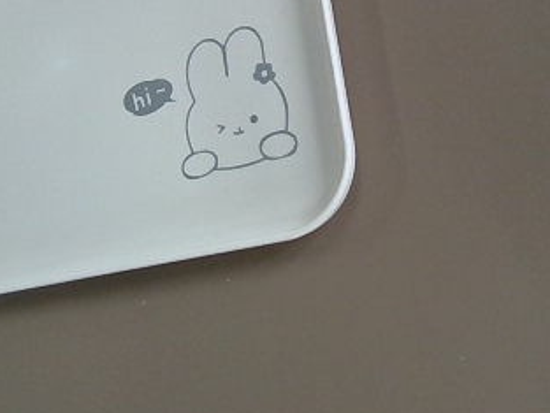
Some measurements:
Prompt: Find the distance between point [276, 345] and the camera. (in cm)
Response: 35.5 centimeters

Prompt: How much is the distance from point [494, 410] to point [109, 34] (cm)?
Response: 24.9 centimeters

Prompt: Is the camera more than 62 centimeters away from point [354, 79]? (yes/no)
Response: No

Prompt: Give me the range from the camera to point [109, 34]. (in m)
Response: 0.402 meters

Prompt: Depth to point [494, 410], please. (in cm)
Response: 30.9 centimeters

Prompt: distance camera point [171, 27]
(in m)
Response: 0.384 meters

